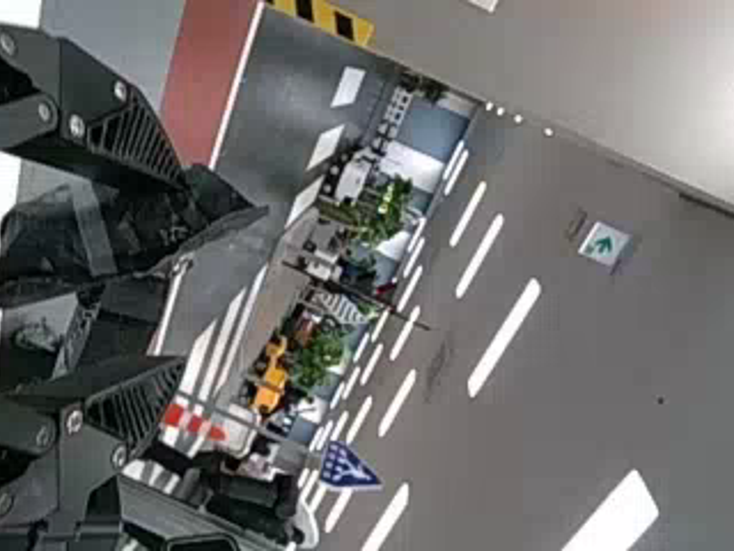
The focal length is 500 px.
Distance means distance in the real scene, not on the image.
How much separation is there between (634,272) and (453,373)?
258.3 centimetres

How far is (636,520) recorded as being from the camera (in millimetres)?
2166

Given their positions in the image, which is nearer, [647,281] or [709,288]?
[709,288]

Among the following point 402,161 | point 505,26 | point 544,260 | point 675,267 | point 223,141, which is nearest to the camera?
point 505,26

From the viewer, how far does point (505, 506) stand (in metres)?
3.24

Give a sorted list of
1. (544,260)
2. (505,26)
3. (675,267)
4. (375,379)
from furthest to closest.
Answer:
1. (375,379)
2. (544,260)
3. (675,267)
4. (505,26)

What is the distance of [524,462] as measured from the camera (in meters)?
3.22

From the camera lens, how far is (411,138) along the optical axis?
8.16m

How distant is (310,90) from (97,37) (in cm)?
275.5

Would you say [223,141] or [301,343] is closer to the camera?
[223,141]

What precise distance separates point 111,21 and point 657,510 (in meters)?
2.79

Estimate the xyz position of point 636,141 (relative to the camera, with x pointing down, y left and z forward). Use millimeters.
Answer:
(-540, -1079, 2018)

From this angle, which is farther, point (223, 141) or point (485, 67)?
point (223, 141)

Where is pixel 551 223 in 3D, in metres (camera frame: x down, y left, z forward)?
(-0.449, -1.591, 4.348)

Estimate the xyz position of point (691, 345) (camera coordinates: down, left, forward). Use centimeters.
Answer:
(31.4, -145.4, 226.8)

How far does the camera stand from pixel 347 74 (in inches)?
201.84

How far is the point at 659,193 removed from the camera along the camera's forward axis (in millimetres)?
2982

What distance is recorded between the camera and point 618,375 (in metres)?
2.67

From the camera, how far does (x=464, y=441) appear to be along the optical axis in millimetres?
4286

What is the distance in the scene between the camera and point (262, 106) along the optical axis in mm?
3368

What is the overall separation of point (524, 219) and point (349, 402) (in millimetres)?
4129

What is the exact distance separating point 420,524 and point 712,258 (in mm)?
3282

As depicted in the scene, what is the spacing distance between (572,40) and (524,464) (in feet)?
8.18
